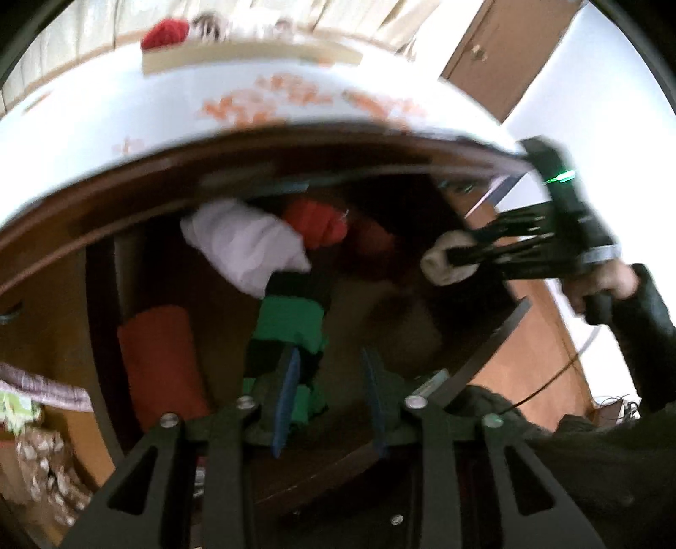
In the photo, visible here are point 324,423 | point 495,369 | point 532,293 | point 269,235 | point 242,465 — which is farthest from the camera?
point 532,293

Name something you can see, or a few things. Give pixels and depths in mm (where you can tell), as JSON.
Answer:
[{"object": "brown wooden drawer", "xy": [97, 304]}, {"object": "orange-red roll", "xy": [160, 359], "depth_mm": 181}, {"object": "wooden door", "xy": [499, 50]}]

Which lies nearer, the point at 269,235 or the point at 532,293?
the point at 269,235

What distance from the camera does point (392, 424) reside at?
0.235 feet

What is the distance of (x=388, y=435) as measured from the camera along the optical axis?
6.9 centimetres

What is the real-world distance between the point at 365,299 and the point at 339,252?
6.6cm

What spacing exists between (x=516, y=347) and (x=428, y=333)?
138.8 cm

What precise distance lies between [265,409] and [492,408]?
1.121 ft

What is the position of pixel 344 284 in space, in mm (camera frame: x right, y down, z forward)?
(16, -4, 293)

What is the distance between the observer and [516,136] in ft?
4.04

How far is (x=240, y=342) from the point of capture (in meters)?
0.24

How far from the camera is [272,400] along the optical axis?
0.269 ft

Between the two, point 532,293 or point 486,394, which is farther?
point 532,293

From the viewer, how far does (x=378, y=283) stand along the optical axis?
0.31 m

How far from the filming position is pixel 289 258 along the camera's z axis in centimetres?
26.5

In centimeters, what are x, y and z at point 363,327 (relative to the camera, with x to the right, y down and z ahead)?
(3.6, 4.1, 27.5)

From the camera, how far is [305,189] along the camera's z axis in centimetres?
34.9

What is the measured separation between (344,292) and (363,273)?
0.04 meters
